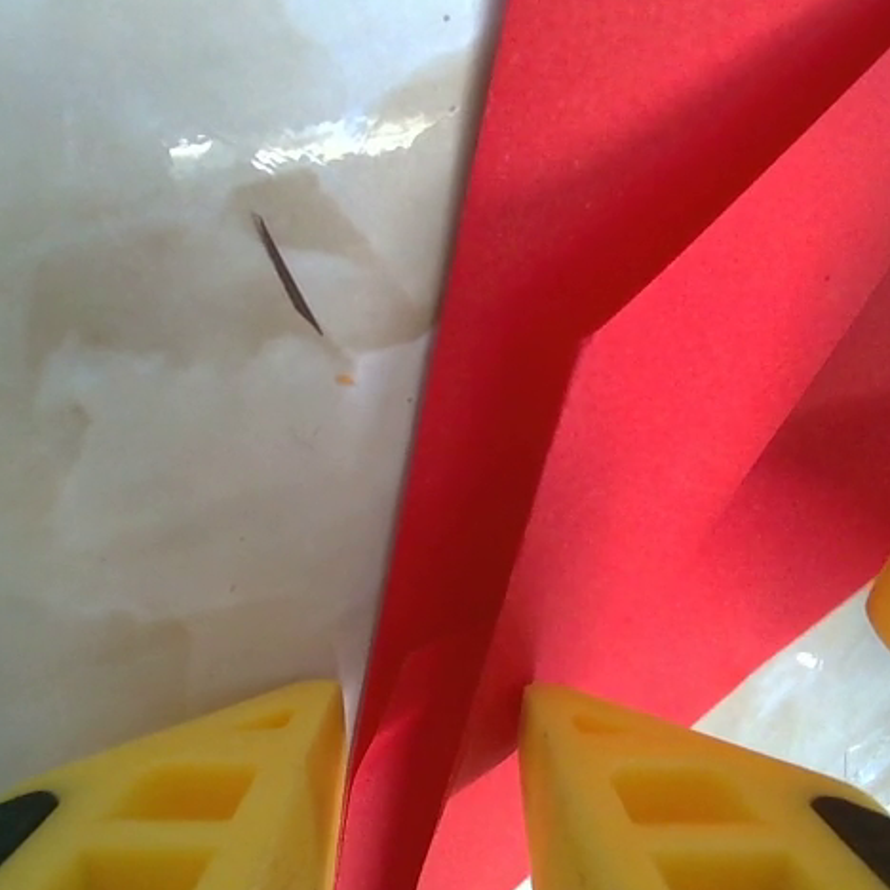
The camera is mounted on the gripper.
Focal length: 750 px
The left/right displacement of the red paper @ x=666, y=523 relative to the tool tip is 3.3 centimetres right.
On the wrist cam picture, the red paper @ x=666, y=523 is away from where the fingers aim, vertically, by 1.6 centimetres up.
The along-axis distance from the fingertips to the red paper @ x=666, y=523 works out to 2.1 centimetres.
